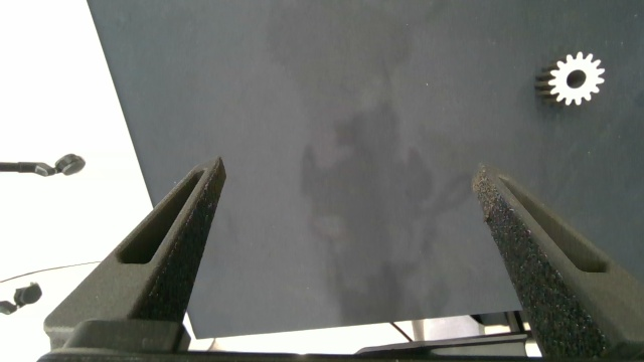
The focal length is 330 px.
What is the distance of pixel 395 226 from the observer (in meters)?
0.35

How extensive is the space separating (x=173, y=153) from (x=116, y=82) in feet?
0.32

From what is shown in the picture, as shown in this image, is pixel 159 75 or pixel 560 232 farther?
pixel 159 75

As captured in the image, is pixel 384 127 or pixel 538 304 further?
pixel 384 127

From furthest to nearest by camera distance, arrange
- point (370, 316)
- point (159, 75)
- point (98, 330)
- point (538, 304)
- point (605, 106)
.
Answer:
1. point (370, 316)
2. point (159, 75)
3. point (605, 106)
4. point (538, 304)
5. point (98, 330)

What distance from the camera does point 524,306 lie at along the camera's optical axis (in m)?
0.09

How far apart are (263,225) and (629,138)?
36.7cm

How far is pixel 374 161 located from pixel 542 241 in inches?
9.89

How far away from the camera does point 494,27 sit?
0.29 m

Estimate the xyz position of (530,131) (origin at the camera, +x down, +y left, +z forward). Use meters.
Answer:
(-0.047, -0.198, 0.308)

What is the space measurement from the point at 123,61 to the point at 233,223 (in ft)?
0.69

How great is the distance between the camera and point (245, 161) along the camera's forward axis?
35.3 cm

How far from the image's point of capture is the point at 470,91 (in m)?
0.31

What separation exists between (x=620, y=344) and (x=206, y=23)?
366 millimetres

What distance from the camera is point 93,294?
68mm

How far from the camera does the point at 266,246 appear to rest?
0.37 metres

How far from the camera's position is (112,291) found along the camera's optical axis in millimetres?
69

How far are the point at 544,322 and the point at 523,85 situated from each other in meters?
0.28

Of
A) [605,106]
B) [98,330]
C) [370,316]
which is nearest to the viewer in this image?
[98,330]

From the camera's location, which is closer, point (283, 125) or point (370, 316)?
point (283, 125)

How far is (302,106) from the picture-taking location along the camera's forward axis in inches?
13.04

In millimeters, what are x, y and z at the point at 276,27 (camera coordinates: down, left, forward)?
(-149, 45, 317)

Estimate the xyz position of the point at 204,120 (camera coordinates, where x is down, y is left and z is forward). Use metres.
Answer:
(-0.065, 0.125, 0.348)
